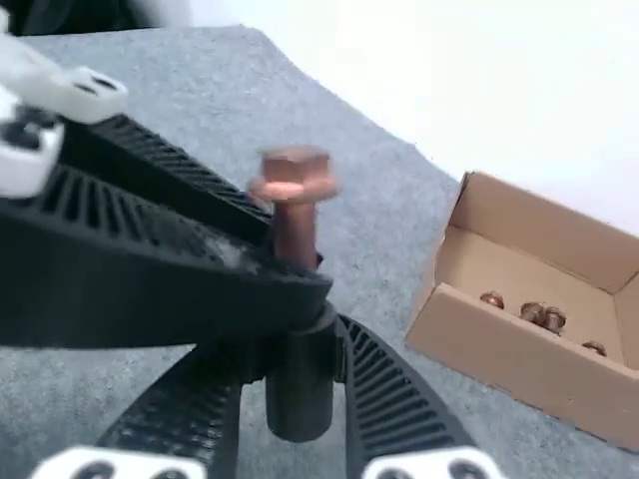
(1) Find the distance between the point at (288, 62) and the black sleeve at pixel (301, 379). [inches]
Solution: Around 26.1in.
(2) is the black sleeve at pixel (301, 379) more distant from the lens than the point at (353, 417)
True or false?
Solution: True.
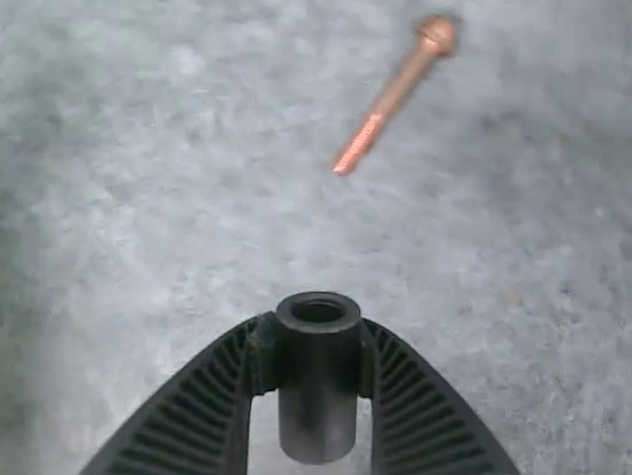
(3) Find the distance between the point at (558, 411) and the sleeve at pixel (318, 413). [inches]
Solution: Around 6.7in.
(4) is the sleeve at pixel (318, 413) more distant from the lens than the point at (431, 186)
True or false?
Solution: False.
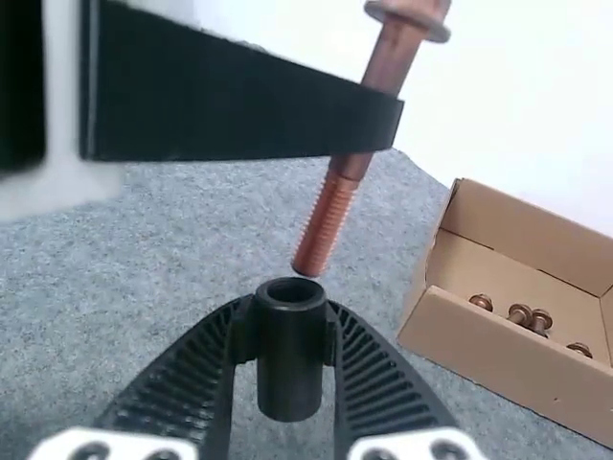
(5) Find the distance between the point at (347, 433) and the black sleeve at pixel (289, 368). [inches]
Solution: Around 1.6in.
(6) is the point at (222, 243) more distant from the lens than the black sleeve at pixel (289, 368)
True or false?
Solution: True.
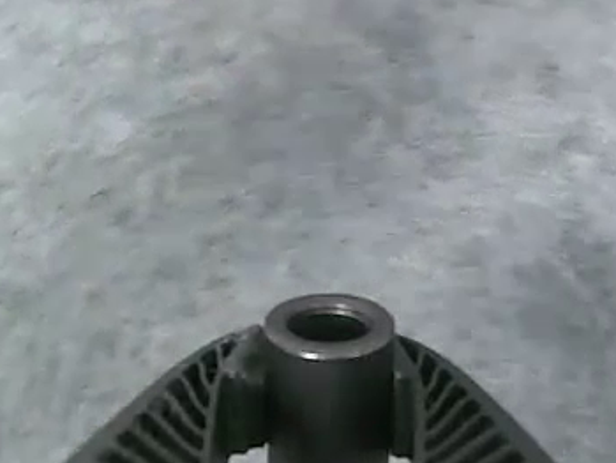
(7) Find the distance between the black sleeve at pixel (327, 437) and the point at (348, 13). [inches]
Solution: Around 7.3in.
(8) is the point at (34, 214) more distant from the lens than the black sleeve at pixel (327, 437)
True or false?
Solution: True.
